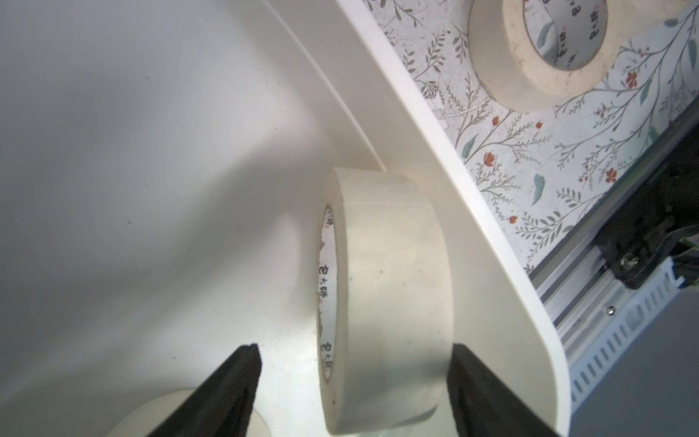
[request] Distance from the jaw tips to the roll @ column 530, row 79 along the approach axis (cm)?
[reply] Roughly 14.2 cm.
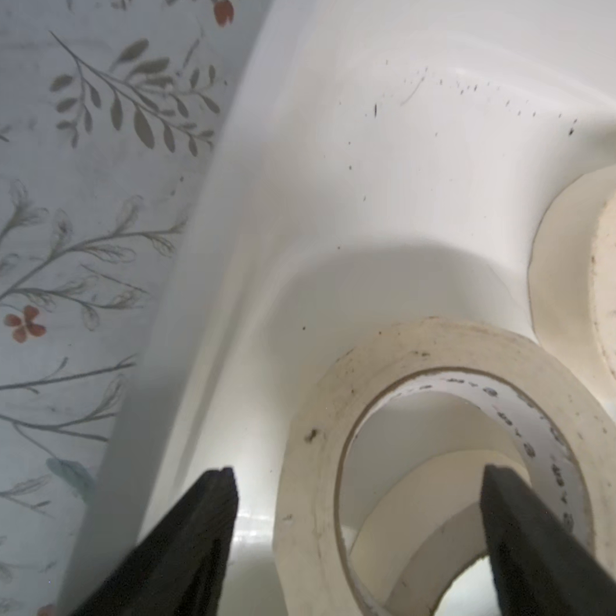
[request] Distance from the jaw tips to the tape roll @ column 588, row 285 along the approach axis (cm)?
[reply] Roughly 8.2 cm.
